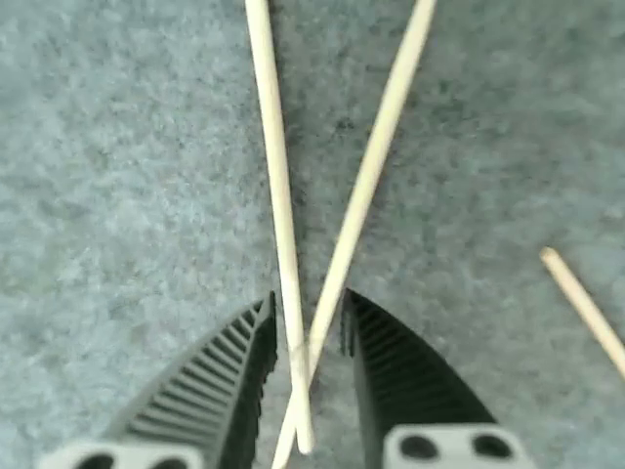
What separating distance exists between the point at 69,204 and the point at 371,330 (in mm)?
96

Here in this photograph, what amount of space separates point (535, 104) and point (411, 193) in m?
0.04

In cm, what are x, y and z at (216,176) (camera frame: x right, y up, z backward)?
(-2.8, 1.8, -13.1)

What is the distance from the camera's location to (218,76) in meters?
0.12

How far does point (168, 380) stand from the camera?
0.303 feet

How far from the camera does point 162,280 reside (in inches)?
5.64

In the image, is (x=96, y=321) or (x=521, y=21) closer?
(x=521, y=21)

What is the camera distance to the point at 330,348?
0.509 feet

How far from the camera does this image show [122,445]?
73 mm

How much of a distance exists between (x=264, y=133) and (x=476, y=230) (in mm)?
73

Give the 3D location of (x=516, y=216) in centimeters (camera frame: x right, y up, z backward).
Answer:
(6.4, 0.6, -13.9)

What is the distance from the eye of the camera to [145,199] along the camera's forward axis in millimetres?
133

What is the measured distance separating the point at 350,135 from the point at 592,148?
0.07 meters

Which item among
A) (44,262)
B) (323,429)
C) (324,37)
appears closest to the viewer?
(324,37)

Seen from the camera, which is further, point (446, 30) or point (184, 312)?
point (184, 312)

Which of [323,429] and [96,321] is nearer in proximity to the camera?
[96,321]

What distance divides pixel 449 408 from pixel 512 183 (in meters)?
0.08

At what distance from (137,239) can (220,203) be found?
0.03 meters

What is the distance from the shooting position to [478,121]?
12.7 centimetres

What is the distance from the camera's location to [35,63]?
0.12m

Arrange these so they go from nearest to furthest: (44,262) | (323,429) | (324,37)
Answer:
(324,37)
(44,262)
(323,429)

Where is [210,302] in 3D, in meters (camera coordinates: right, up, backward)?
(-0.033, -0.022, -0.147)

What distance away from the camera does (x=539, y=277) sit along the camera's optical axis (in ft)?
0.48
